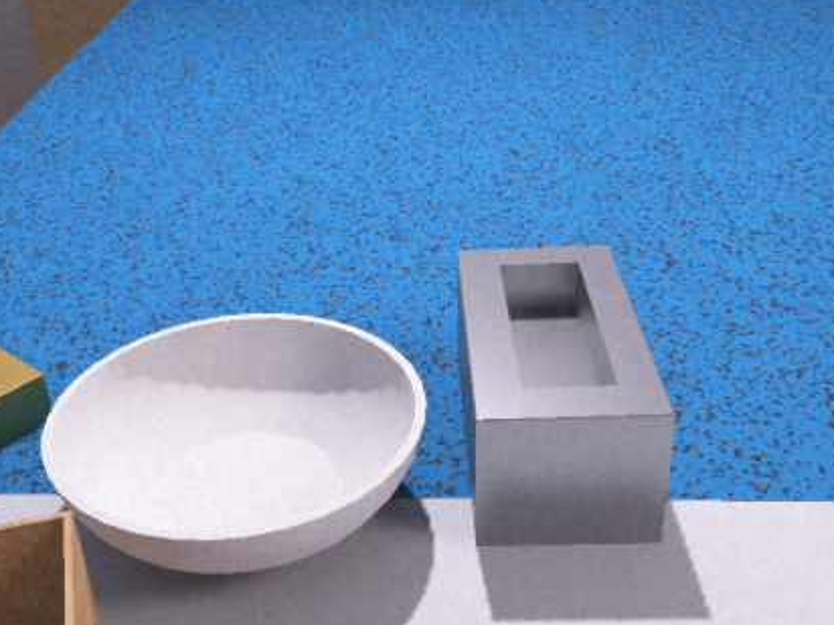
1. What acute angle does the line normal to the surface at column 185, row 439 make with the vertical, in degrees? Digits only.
31
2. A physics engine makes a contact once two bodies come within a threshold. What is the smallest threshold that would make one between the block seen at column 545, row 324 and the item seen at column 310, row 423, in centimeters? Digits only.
1.3
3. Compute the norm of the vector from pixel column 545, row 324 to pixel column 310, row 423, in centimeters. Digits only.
8.7
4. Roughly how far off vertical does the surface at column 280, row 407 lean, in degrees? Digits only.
52
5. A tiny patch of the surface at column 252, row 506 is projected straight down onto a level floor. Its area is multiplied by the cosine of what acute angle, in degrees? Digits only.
0
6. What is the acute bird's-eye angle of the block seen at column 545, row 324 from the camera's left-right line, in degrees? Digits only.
89
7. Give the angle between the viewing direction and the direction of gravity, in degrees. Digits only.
60
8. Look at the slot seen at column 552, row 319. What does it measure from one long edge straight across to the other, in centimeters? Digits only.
2.7
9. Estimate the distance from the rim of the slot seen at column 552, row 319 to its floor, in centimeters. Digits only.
1.7
